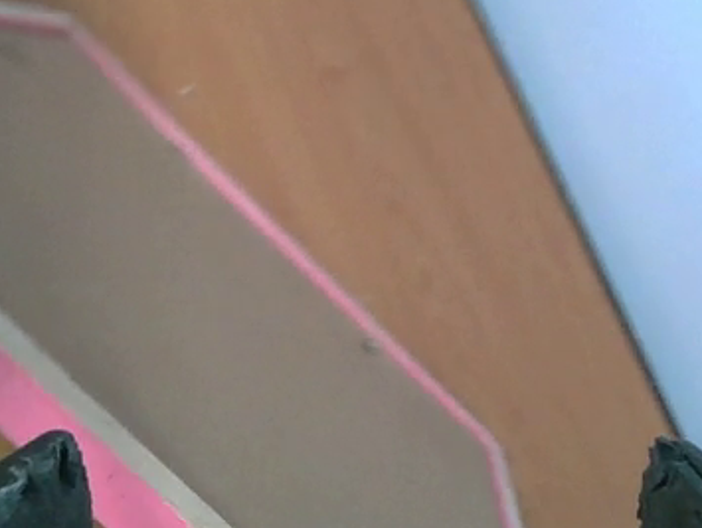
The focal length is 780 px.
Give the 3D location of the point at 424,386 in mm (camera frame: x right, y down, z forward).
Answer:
(53, 88, 571)

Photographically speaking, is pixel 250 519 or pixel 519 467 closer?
pixel 250 519

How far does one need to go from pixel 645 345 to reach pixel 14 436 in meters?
0.65

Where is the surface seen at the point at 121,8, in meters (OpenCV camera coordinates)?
(-0.170, -0.189, 0.561)

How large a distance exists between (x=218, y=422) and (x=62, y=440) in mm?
213

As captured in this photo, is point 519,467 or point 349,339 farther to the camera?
point 519,467

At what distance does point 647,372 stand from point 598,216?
0.507 feet

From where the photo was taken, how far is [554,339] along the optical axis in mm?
674

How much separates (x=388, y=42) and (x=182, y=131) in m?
0.24

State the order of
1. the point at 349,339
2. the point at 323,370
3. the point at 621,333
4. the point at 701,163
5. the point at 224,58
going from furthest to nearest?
the point at 621,333 > the point at 701,163 > the point at 224,58 > the point at 349,339 > the point at 323,370

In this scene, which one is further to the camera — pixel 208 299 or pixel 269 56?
pixel 269 56

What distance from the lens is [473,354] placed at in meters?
0.62

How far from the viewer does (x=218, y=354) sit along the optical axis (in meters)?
0.34

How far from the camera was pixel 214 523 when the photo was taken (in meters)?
0.23

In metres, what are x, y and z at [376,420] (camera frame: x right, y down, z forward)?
(0.014, 0.086, 0.438)

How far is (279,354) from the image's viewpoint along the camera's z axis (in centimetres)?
39.9

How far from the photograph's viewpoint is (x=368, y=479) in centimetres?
37.0

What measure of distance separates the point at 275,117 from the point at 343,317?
0.565ft

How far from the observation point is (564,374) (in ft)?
2.18

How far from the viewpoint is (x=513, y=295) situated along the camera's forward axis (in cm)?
66.6

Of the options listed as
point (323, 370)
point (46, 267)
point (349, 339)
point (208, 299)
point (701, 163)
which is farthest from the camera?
point (701, 163)

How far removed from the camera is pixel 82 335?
0.877 feet

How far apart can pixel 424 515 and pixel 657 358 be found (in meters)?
0.44
